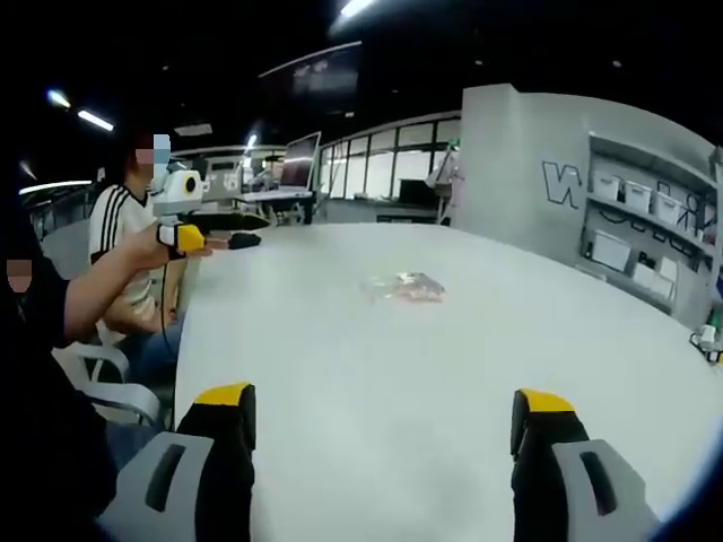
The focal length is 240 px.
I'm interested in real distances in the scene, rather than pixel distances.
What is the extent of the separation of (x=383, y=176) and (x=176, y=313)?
206.13 inches

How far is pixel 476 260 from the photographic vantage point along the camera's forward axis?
68.1 cm

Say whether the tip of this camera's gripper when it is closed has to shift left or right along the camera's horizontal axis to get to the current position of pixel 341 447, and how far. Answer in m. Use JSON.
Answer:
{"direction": "left", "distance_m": 0.034}

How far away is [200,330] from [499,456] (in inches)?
13.12

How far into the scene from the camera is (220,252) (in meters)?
0.532

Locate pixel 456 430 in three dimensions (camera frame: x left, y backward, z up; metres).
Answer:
(-0.065, -0.152, -0.118)

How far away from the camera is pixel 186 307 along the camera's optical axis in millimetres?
271

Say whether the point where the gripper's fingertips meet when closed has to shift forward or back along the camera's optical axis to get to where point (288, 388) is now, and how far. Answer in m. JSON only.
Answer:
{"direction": "forward", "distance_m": 0.054}

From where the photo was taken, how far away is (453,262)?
622 millimetres

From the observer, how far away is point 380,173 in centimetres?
493.3

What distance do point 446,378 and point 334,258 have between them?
1.343 ft

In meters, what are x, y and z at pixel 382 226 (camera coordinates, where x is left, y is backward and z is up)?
(-0.039, -1.137, 0.268)

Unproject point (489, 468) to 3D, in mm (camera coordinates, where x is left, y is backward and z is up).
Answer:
(-82, -116, -133)

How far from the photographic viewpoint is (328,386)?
0.191 meters

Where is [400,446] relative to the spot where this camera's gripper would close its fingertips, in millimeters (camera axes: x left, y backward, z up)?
(-7, -12, -63)

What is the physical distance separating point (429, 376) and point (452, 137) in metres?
4.475

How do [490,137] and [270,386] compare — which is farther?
[490,137]

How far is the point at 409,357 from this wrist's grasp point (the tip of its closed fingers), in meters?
0.119

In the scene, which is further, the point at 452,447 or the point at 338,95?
the point at 338,95

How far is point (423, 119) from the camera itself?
12.178ft

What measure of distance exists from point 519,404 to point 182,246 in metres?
0.348

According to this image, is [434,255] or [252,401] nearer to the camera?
[252,401]

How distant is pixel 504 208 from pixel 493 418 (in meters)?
3.221

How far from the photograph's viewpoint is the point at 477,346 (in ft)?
0.871

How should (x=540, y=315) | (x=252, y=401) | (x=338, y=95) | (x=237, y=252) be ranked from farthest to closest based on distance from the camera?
(x=338, y=95), (x=237, y=252), (x=540, y=315), (x=252, y=401)

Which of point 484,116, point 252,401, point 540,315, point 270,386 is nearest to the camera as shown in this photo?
point 252,401

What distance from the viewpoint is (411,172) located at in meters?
4.379
